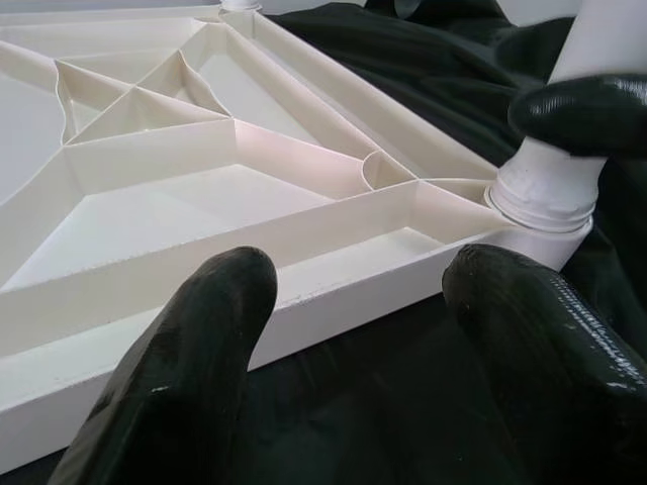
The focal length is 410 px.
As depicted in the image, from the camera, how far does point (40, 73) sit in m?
0.205

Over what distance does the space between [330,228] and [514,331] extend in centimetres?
6.5

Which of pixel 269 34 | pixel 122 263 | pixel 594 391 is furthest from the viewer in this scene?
pixel 269 34

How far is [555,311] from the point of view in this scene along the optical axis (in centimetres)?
6.3

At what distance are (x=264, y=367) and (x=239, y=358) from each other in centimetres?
3.1

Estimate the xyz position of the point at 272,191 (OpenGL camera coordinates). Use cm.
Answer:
(-1.8, 1.9, -15.3)

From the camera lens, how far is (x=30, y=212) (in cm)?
11.8

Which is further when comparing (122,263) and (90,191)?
(90,191)

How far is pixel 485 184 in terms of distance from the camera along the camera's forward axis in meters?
0.130

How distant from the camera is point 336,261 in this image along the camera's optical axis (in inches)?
5.07

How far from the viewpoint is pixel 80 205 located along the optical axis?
138mm

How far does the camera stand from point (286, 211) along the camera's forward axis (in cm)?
14.6

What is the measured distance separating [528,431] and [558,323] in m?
0.020

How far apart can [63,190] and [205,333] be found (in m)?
0.100

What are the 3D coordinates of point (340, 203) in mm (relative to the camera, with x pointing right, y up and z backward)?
(6, 12, -119)

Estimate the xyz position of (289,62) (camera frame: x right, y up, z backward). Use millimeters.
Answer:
(-20, 113, -252)

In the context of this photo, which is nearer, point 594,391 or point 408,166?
point 594,391

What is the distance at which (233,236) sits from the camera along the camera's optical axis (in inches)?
4.22

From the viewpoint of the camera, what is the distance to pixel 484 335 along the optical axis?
80 mm

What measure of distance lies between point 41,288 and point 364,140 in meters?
0.111

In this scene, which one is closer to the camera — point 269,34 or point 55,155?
point 55,155

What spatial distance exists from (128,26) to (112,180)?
6.31 inches

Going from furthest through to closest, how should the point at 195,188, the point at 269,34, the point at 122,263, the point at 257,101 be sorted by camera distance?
the point at 269,34, the point at 257,101, the point at 195,188, the point at 122,263
